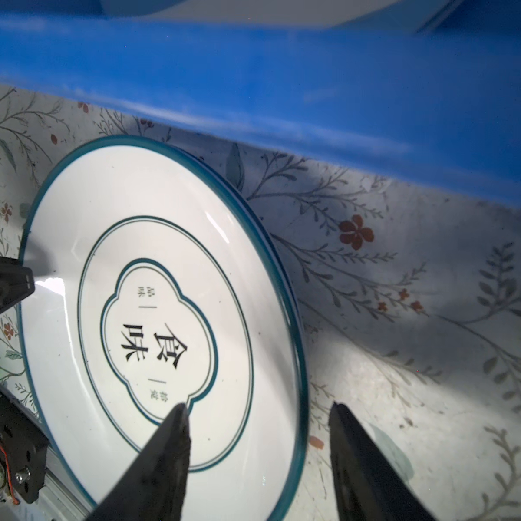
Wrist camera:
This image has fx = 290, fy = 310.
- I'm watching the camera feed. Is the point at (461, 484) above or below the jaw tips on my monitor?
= below
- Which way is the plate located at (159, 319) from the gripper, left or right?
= left
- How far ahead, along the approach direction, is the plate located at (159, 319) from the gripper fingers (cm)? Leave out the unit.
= 6.3
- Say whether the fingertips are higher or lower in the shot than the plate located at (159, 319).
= lower
